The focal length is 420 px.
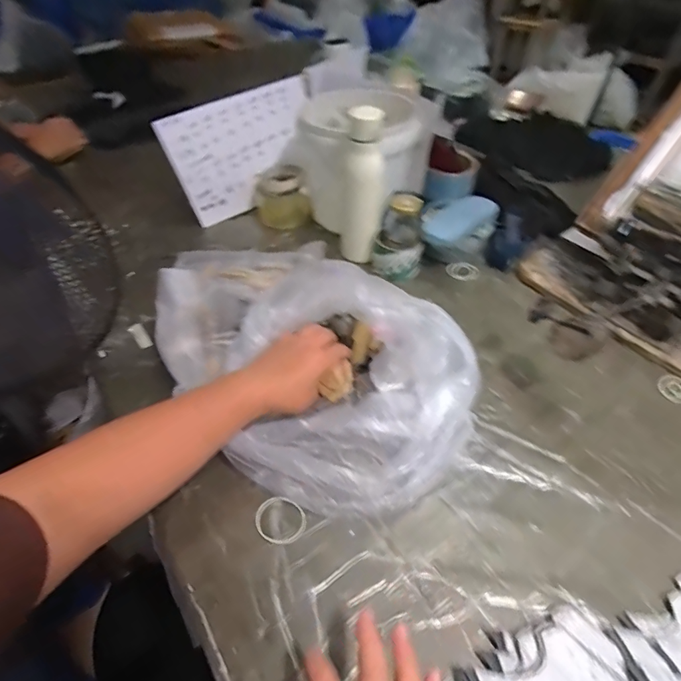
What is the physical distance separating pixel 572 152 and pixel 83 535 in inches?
50.89

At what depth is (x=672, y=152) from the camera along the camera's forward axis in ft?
2.06

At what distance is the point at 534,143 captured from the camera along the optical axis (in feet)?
3.65

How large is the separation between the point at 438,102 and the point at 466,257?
46.8 centimetres

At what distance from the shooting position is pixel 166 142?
0.75 metres

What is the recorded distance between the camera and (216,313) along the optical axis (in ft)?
1.75

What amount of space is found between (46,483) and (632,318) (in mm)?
724

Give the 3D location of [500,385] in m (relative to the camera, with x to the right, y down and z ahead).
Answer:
(0.215, 0.060, 0.567)

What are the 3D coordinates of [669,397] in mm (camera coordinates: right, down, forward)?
(425, 73, 544)

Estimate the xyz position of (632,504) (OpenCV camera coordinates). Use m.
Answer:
(0.309, 0.173, 0.444)

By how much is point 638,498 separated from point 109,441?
530 mm

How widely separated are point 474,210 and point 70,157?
927 mm

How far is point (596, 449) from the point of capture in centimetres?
49.4

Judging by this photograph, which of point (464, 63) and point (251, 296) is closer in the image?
point (251, 296)

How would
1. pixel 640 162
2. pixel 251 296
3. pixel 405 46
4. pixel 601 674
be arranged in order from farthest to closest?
pixel 405 46, pixel 640 162, pixel 251 296, pixel 601 674

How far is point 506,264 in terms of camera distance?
72.0 cm

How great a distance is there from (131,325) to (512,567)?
0.59m

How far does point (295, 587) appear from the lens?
395 mm

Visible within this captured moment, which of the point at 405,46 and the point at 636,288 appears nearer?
the point at 636,288

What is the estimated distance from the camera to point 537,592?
1.286ft

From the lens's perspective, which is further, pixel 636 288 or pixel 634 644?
pixel 636 288

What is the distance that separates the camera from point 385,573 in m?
0.41

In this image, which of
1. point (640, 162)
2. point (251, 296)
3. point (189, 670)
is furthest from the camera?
point (189, 670)
